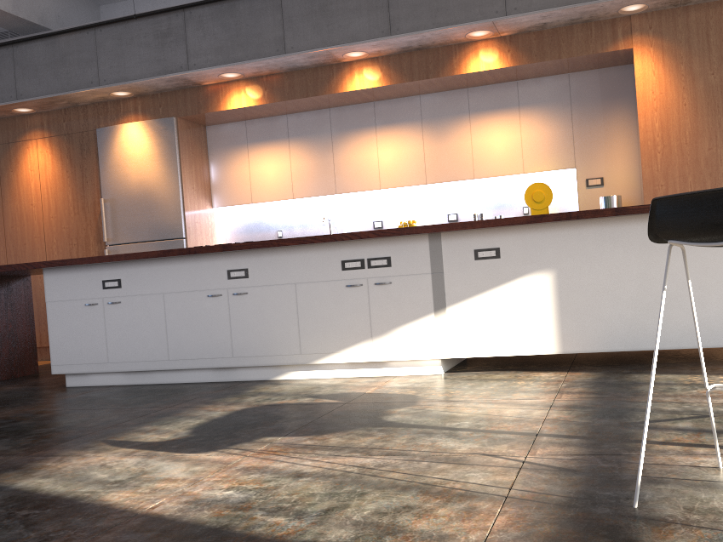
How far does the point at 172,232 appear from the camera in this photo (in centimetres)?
783

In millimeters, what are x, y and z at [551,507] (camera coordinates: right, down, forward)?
(524, 652, 2044)

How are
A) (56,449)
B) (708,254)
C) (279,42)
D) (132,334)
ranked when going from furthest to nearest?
(279,42) > (132,334) > (708,254) > (56,449)

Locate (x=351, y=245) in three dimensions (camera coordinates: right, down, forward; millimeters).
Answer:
(-66, -168, 4993)

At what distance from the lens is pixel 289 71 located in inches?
292

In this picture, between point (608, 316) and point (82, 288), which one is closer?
point (608, 316)

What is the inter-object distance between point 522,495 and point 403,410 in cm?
154

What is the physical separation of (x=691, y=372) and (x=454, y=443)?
1920 mm

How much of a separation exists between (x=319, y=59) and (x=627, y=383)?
4433 mm

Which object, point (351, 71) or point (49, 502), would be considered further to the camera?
point (351, 71)

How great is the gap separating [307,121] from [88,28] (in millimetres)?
2276

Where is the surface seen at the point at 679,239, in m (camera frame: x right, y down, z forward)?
(0.84, -0.08, 1.96)

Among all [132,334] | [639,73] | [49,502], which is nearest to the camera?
[49,502]

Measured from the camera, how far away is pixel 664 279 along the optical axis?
80.6 inches

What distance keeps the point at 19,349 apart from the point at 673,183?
19.4ft

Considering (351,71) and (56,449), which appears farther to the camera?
(351,71)

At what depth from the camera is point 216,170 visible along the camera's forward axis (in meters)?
8.33

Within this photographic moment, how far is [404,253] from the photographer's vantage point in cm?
487

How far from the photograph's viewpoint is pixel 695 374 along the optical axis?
402 centimetres

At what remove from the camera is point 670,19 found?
6241 millimetres

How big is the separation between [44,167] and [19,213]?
0.62 meters

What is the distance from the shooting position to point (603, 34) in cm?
643

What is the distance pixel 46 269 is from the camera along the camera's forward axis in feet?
19.1
